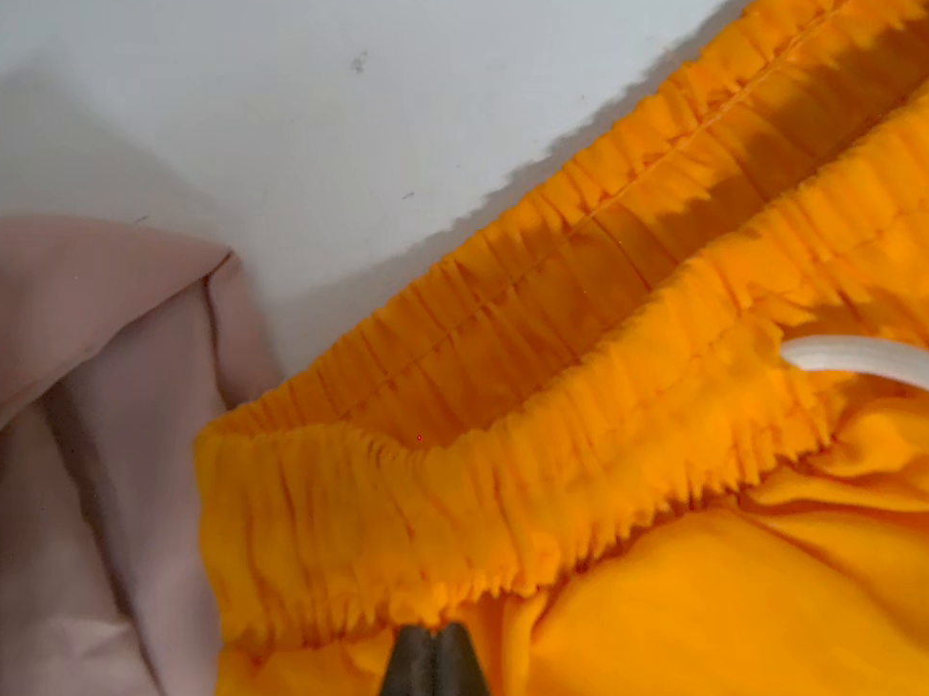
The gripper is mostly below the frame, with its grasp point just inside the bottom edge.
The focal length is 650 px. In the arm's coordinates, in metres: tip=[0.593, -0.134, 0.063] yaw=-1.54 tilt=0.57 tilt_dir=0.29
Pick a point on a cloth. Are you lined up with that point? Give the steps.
Cloth: at (764, 580)
Spot straight below the gripper: (440, 600)
Gap right in the picture ≈ 0.056 m
Gap up in the picture ≈ 0.004 m
Picture right, in the arm's axes = (cos(yaw), sin(yaw)) = (cos(-1.54), sin(-1.54)) = (0.031, -1.000)
Picture up, in the arm's axes = (-sin(yaw), cos(yaw)) = (1.000, 0.031)
Move = gap right × picture right + gap up × picture up = 0.056 × (0.031, -1.000) + 0.004 × (1.000, 0.031) = (0.006, -0.056) m
Goal = tip + move = (0.593, -0.134) + (0.006, -0.056) = (0.599, -0.190) m
Distance to move = √(0.006² + (-0.056)²) = 0.056 m
Lined up (within 0.02 m)? 0.056 ≥ 0.02, so no
